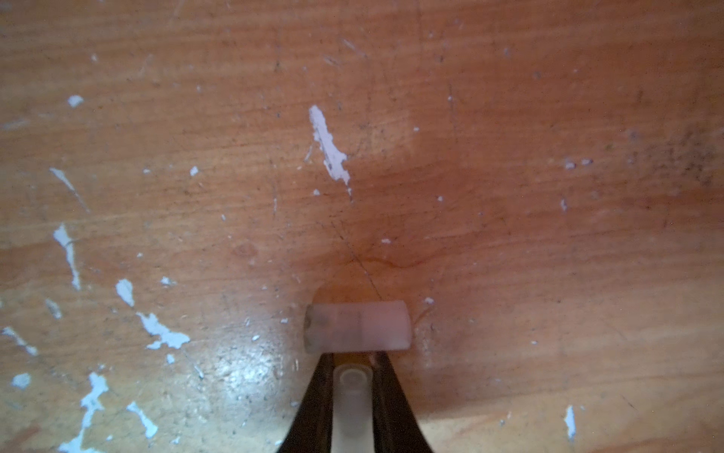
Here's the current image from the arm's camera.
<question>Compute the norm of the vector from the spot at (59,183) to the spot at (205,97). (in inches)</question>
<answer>2.4</answer>
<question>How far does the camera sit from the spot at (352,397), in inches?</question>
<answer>3.6</answer>
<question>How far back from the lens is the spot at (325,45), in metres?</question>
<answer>0.091</answer>
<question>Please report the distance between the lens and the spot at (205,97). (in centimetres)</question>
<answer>9.1</answer>
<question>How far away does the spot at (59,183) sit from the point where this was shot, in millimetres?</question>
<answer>92</answer>
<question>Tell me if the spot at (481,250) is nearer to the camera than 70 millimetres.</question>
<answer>No.</answer>
